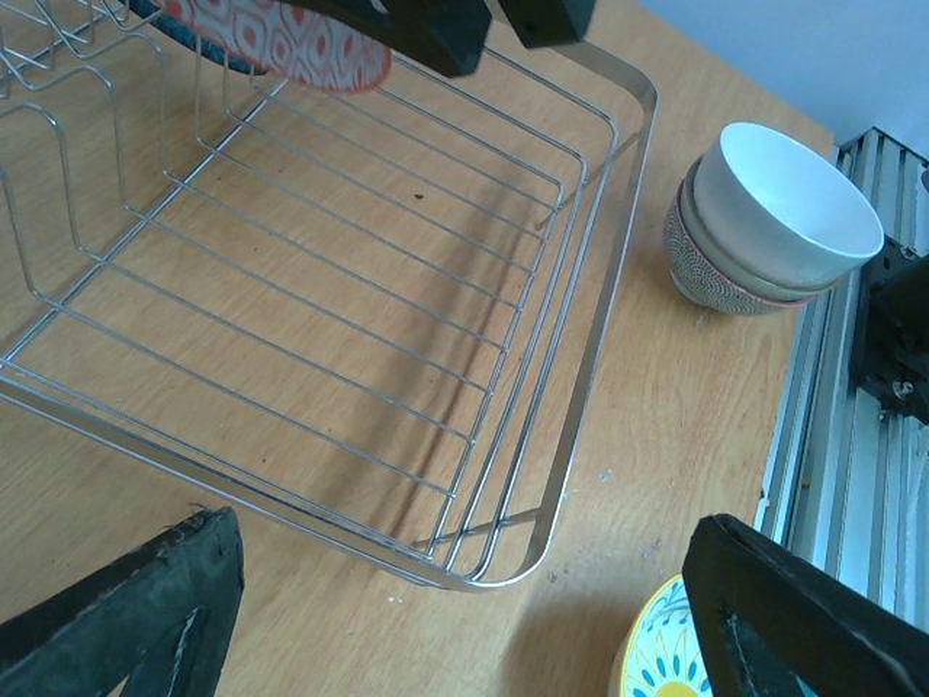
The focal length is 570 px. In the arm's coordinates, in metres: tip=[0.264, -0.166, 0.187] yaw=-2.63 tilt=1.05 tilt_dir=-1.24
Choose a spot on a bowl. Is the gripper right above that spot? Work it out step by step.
Bowl: pixel (810, 217)
Going straight down, the gripper lands at: (337, 638)
Error right in the picture ≈ 0.284 m
Error up in the picture ≈ 0.266 m
Picture right, in the arm's axes = (cos(yaw), sin(yaw)) = (cos(-2.63), sin(-2.63)) = (-0.872, -0.490)
Picture up, in the arm's axes = (-sin(yaw), cos(yaw)) = (0.490, -0.872)
Move = error right × picture right + error up × picture up = 0.284 × (-0.872, -0.490) + 0.266 × (0.490, -0.872) = (-0.117, -0.371) m
Goal = tip + move = (0.264, -0.166) + (-0.117, -0.371) = (0.147, -0.537) m
Length of the move = √((-0.117)² + (-0.371)²) = 0.389 m
Lined up (within 0.02 m)? 0.389 ≥ 0.02, so no
